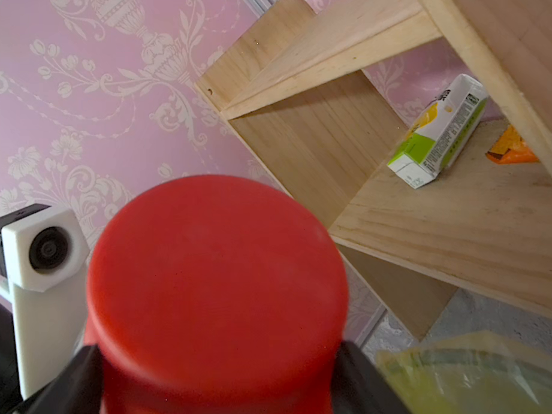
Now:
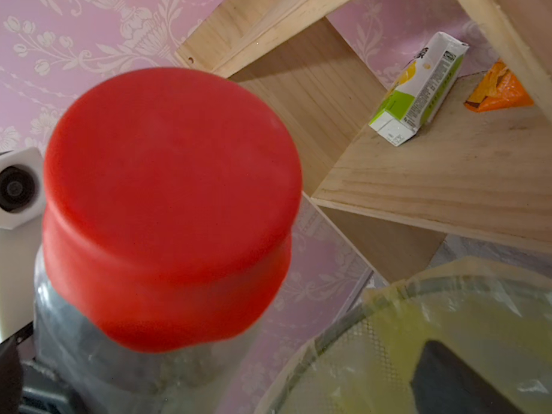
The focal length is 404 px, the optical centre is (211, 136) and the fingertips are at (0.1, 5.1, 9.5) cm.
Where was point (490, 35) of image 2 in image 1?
[512, 117]
